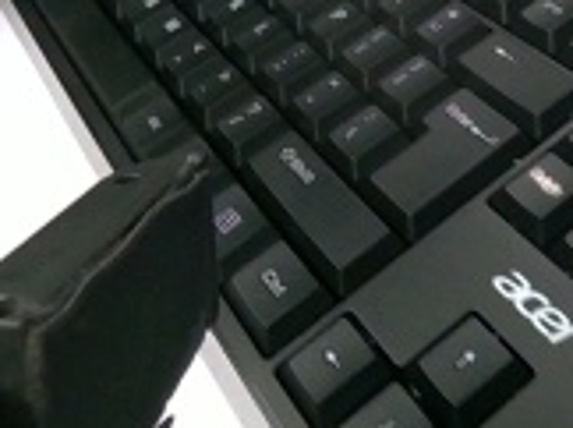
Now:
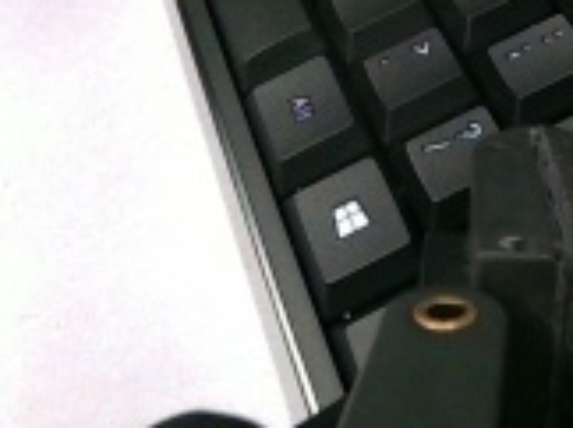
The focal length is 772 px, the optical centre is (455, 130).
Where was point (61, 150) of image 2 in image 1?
out of view
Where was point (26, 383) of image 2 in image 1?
out of view
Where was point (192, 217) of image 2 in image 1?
hidden
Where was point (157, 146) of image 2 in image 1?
[61, 184]
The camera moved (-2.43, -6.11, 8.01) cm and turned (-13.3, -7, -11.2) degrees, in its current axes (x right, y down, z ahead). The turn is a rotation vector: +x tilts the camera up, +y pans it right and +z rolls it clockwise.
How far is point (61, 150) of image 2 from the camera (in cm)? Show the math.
Same point in image 1: out of view, so can't triangulate
Estimated depth: about 15.8 cm
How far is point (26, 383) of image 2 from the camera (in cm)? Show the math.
Same point in image 1: out of view, so can't triangulate
Estimated depth: about 13.1 cm
